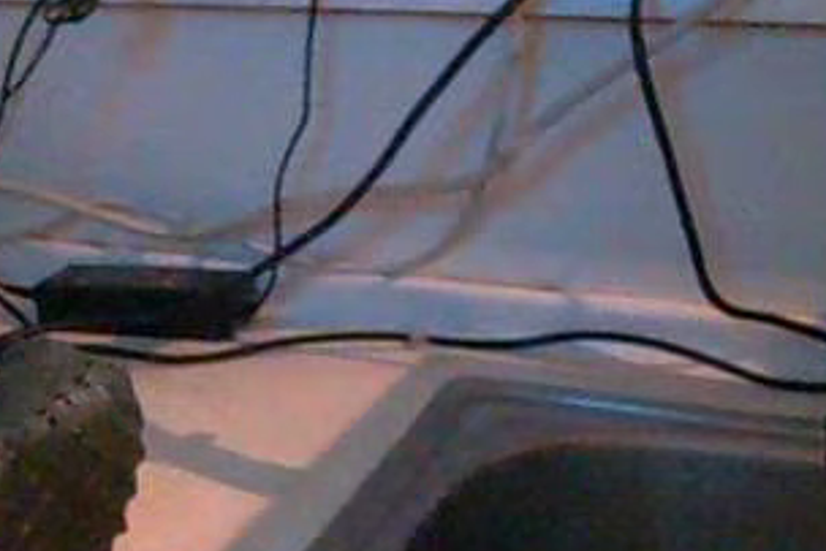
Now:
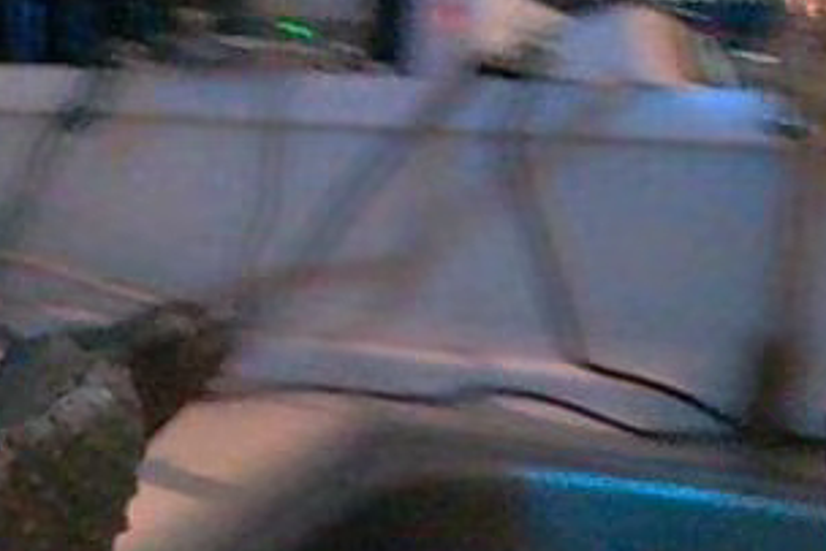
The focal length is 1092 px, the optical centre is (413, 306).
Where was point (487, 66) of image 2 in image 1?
out of view
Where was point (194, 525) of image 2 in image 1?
[259, 532]
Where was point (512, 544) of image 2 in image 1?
[638, 526]
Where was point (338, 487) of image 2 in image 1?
[433, 470]
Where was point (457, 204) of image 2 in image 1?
[551, 108]
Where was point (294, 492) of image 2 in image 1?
[381, 480]
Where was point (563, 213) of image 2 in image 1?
[686, 116]
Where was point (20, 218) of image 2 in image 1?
out of view
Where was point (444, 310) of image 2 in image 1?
[530, 238]
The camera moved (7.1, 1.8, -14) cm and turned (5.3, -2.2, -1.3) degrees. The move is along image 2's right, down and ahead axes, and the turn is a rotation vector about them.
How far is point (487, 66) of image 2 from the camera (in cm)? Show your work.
Same point in image 1: out of view, so can't triangulate
Depth ≈ 73.6 cm
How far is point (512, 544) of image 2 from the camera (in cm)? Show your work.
Same point in image 1: (638, 526)
Lens distortion: small
Without the rotation = (638, 526) rotated by (-5.3, 2.2, 1.3) degrees = (682, 642)
Disparity in x = 682 - 512 = 170 px
Pixels from centre = 682 - 413 = 269 px
Depth = (focal length * move right - pixels from centre * move ahead) / disparity = (1092 * 7.1 - 269 * (-14)) / 170 = (7753.2 - (-3766)) / 170 = 11519.2 / 170 = 67.8 cm
